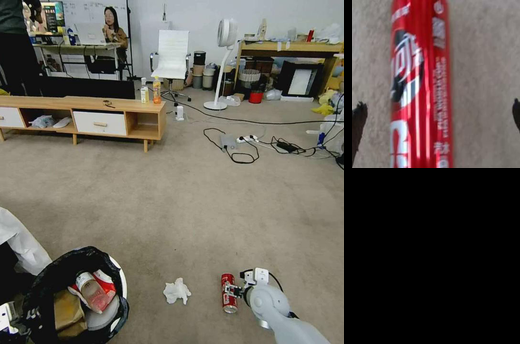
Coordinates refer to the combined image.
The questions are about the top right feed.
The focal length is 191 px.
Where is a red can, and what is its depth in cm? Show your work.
Location: (421, 92)
Endpoints: (390, 92), (451, 92)
Size in pixels = 451 - 390 = 61 px
Physical size ≈ 5.2 cm
Depth = focal length * physical size / size in pixels = 191 * 5.2 / 61 = 16.3 cm
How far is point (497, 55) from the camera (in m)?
0.204
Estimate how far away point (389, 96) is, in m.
0.212
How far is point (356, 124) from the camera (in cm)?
11.3
